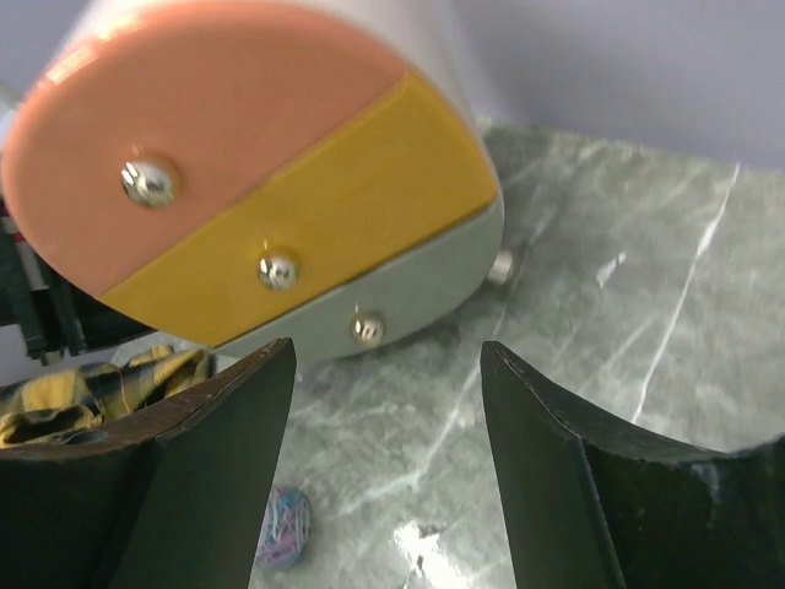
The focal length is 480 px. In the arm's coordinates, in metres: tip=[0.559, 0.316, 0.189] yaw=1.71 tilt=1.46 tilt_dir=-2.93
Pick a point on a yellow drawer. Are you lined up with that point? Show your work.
Yellow drawer: pixel (356, 204)
Going straight down, the gripper lands at: (559, 459)
Gap right in the picture: about -0.032 m
Gap up in the picture: about 0.089 m
Picture right, in the arm's axes = (cos(yaw), sin(yaw)) = (cos(1.71), sin(1.71)) = (-0.139, 0.990)
Picture up, in the arm's axes = (-sin(yaw), cos(yaw)) = (-0.990, -0.139)
Move = gap right * picture right + gap up * picture up = -0.032 * (-0.139, 0.990) + 0.089 * (-0.990, -0.139) = (-0.084, -0.044) m
Target = tip + move = (0.559, 0.316) + (-0.084, -0.044) = (0.475, 0.272) m
Length of the move = sqrt((-0.084)^2 + (-0.044)^2) = 0.095 m
Lined up (within 0.02 m)? 0.095 >= 0.02, so no
